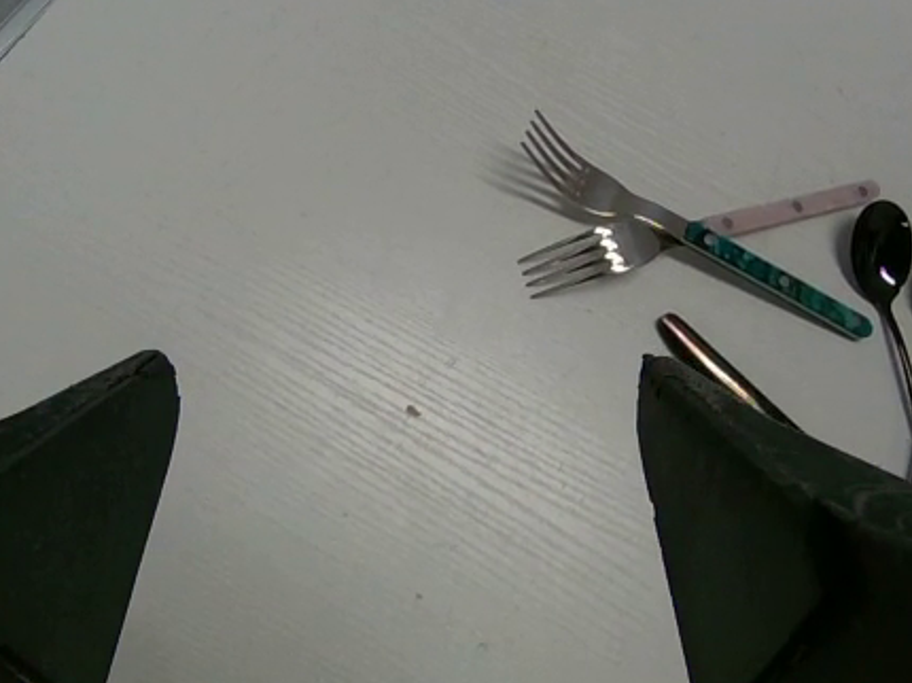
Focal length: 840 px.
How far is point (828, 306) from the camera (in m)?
0.42
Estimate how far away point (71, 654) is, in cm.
10.8
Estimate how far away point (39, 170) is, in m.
0.38
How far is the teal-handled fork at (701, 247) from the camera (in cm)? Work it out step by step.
Real size ≈ 19.2 cm
Edges: (526, 138), (837, 332)
Size in the image = sqrt((837 - 526)^2 + (332 - 138)^2) = 367 px
Depth = focal length * real size / size in the image = 840 * 19.2 / 367 = 43.9 cm
